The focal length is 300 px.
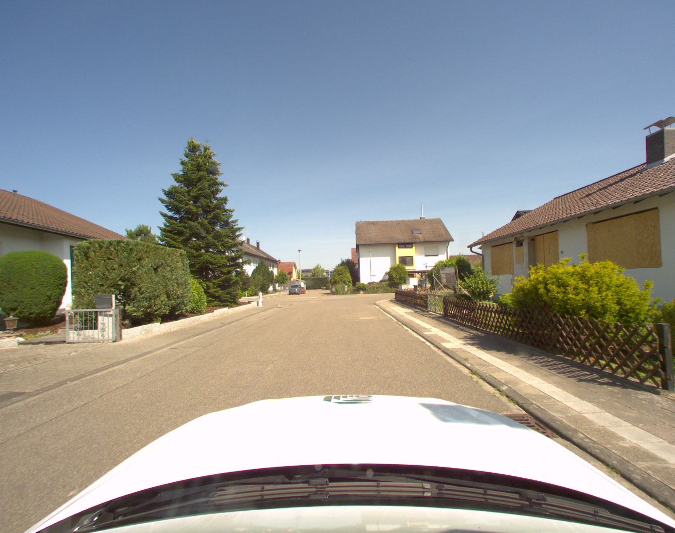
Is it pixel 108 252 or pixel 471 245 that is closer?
pixel 108 252

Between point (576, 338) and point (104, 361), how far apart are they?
351 inches

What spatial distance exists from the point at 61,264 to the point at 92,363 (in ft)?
20.6

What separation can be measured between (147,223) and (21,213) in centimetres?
1271

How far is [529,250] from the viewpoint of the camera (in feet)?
45.0

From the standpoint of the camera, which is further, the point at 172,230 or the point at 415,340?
the point at 172,230

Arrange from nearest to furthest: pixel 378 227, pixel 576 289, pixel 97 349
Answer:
1. pixel 576 289
2. pixel 97 349
3. pixel 378 227

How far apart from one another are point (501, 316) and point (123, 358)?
8.80 metres

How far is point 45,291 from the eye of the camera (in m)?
9.61

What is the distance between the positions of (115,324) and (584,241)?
1548 centimetres

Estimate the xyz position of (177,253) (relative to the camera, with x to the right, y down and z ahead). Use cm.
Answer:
(-610, -48, 1164)

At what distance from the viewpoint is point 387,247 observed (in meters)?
42.9

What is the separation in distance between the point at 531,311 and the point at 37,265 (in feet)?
45.2

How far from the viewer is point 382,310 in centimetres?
1515

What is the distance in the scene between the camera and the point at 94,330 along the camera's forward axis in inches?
341

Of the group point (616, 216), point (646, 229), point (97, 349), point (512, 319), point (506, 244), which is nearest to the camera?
point (512, 319)

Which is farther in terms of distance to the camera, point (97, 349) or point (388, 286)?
point (388, 286)

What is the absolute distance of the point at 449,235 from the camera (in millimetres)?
42477

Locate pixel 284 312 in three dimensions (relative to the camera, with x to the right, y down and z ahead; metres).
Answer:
(-2.76, 2.41, 15.70)

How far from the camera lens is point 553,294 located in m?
5.48

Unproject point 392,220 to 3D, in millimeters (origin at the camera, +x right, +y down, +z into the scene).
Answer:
(8832, -7064, 47833)

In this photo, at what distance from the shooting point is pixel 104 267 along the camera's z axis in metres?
8.97

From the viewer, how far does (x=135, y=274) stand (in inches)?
366
